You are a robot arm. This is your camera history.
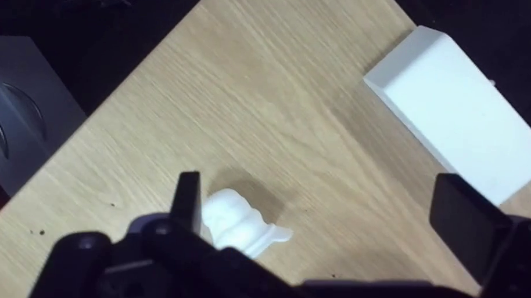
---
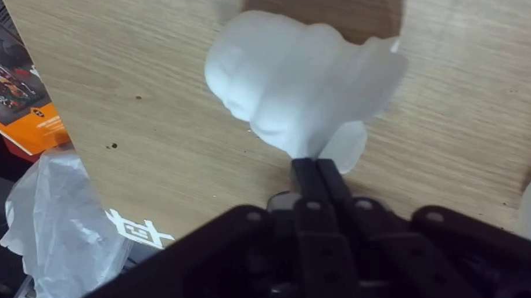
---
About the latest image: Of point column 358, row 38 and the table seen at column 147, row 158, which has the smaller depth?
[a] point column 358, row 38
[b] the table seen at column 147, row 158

[a] point column 358, row 38

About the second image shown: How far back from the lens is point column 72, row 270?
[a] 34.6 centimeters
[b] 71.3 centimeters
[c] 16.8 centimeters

[b] 71.3 centimeters

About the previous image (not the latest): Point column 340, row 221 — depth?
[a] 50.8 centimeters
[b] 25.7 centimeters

[a] 50.8 centimeters

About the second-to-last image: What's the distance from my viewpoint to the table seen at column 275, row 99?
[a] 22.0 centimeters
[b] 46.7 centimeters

[b] 46.7 centimeters

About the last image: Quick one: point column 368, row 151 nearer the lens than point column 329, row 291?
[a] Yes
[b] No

[b] No

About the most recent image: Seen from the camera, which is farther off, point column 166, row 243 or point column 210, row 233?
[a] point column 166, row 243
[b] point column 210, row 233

[a] point column 166, row 243

